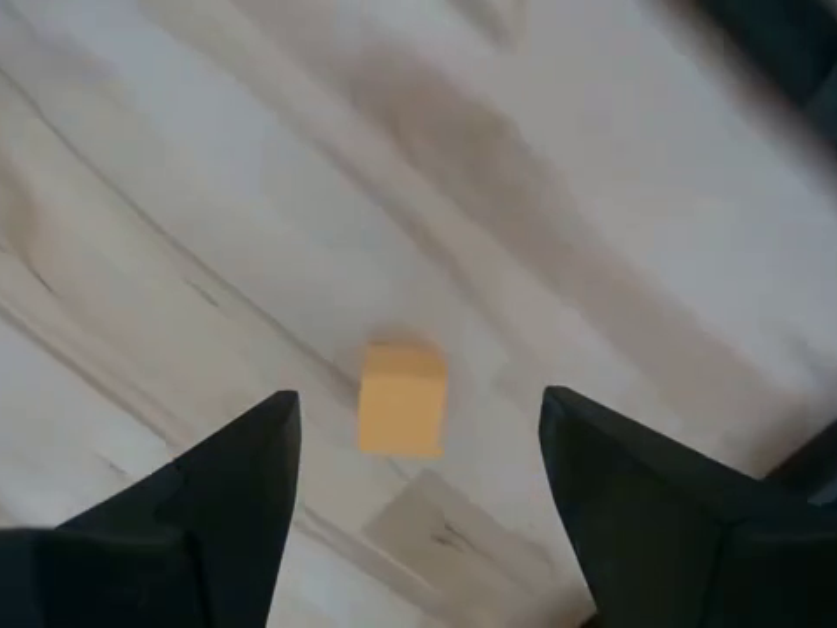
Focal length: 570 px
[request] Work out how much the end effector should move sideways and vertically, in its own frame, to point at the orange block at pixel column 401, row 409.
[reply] right 0.2 centimeters / down 4.4 centimeters
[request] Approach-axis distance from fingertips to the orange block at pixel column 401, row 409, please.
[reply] about 8.0 centimeters
